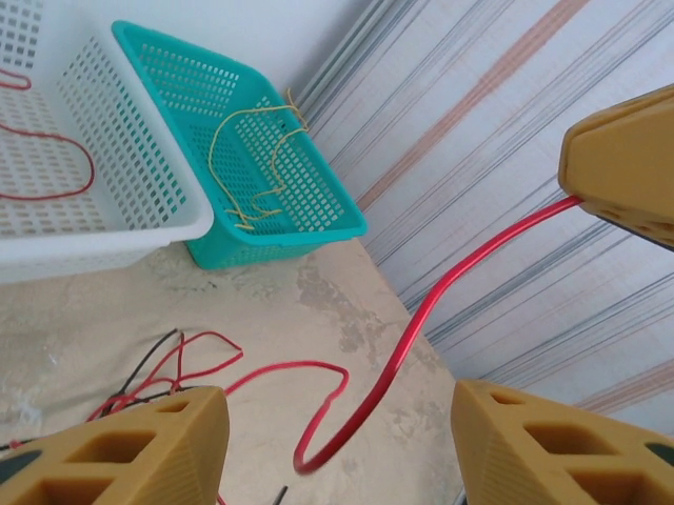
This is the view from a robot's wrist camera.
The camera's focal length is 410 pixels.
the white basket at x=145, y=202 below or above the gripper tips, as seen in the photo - Above.
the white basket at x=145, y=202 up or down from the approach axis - Down.
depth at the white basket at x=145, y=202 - 0.421m.
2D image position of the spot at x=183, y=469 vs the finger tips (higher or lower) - Lower.
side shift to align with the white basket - Left 0.196m.
